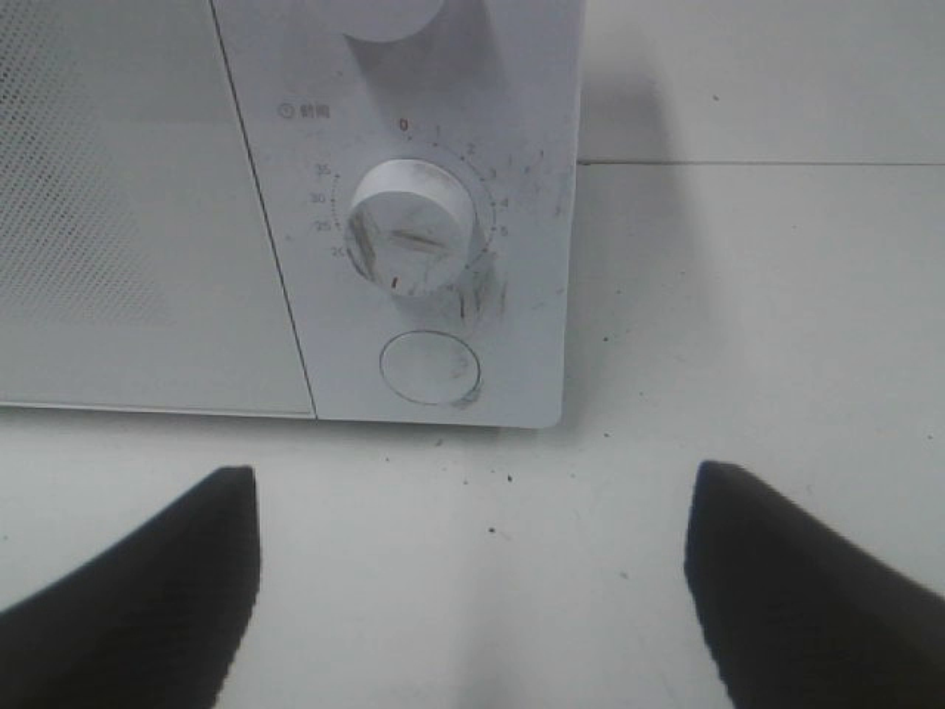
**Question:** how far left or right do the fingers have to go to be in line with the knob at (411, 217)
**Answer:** Left by 1.5 centimetres.

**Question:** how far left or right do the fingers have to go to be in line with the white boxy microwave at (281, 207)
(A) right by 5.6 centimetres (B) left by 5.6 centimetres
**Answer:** B

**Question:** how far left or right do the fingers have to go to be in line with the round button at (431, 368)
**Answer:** Left by 1.2 centimetres.

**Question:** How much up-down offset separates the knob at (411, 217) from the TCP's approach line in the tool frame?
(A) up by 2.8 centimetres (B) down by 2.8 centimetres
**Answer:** A

